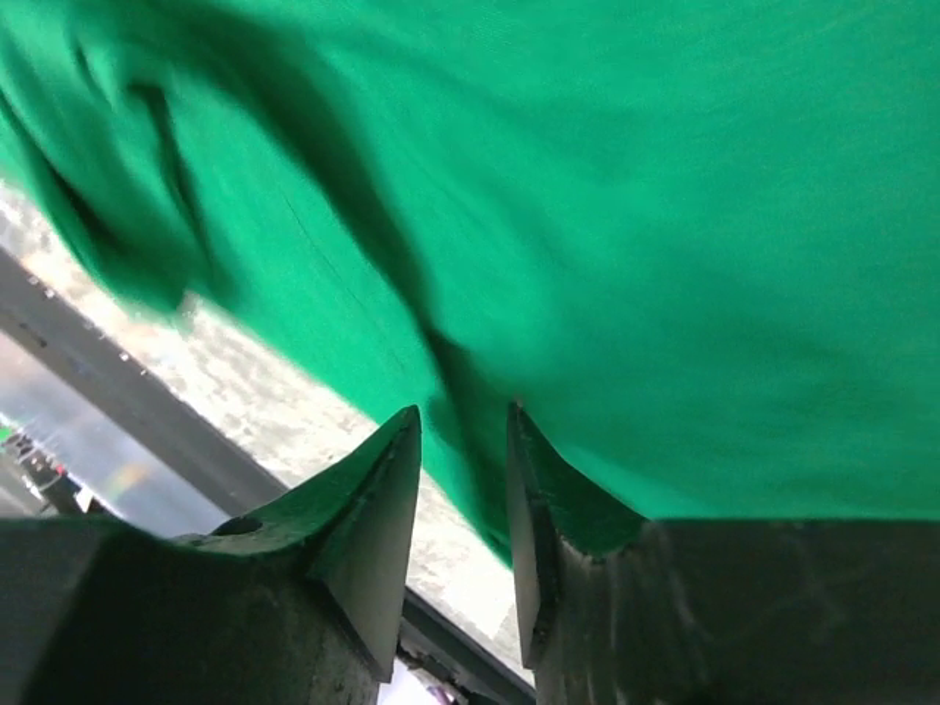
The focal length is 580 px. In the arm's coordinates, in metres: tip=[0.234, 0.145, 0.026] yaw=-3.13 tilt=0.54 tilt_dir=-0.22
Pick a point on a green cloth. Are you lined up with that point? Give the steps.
Green cloth: at (648, 221)
Spot straight below the gripper: (485, 391)
Error right in the picture ≈ 0.033 m
Error up in the picture ≈ 0.061 m
Picture right, in the arm's axes = (cos(yaw), sin(yaw)) = (cos(-3.13), sin(-3.13)) = (-1.000, -0.012)
Picture up, in the arm's axes = (-sin(yaw), cos(yaw)) = (0.012, -1.000)
Move = error right * picture right + error up * picture up = 0.033 * (-1.000, -0.012) + 0.061 * (0.012, -1.000) = (-0.032, -0.061) m
Goal = tip + move = (0.234, 0.145) + (-0.032, -0.061) = (0.202, 0.084) m
Length of the move = sqrt((-0.032)^2 + (-0.061)^2) = 0.069 m
Lined up (within 0.02 m)? 0.069 >= 0.02, so no
